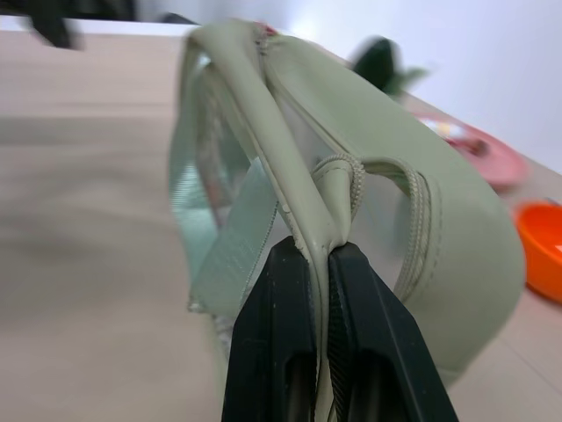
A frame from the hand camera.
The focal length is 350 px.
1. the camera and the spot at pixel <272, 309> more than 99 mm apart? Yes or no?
no
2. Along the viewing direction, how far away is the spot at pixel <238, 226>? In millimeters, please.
114
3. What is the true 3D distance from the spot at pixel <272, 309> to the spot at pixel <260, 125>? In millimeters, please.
63
